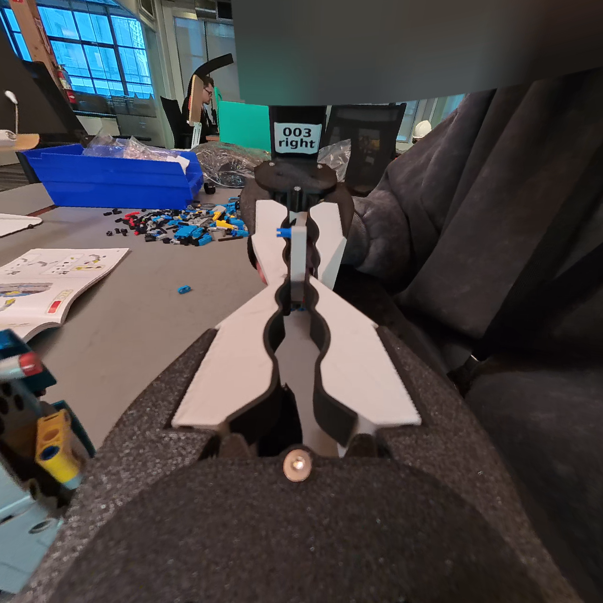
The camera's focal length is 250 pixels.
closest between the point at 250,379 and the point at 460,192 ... The point at 250,379.
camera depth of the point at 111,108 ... 472.3 cm.
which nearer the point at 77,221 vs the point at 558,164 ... The point at 558,164.
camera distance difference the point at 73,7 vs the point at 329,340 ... 432.3 cm.
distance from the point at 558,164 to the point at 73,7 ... 778.9 cm.
